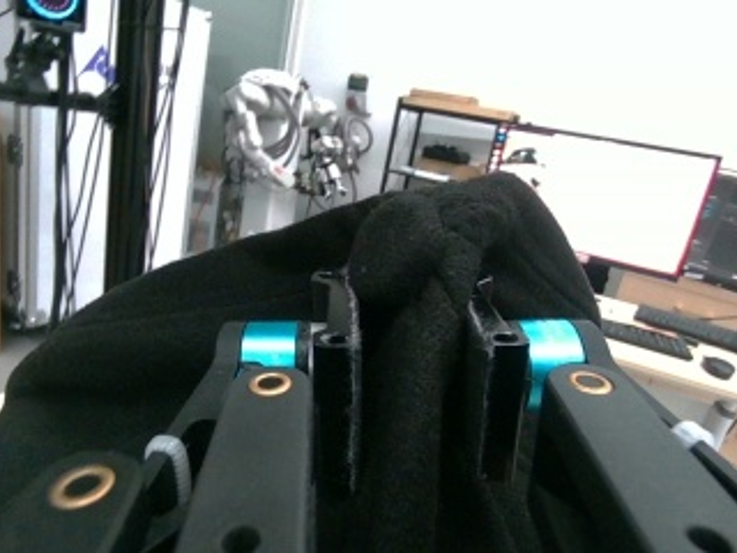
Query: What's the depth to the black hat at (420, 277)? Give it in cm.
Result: ~9.1 cm.
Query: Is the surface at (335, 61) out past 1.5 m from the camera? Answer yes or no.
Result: Yes.
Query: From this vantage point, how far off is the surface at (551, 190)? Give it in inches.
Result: ~61.1 in.
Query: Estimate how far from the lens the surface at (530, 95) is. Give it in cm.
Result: ~282.0 cm.
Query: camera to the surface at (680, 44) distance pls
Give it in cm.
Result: ~250.5 cm.
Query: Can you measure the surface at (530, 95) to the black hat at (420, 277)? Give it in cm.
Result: ~304.2 cm.
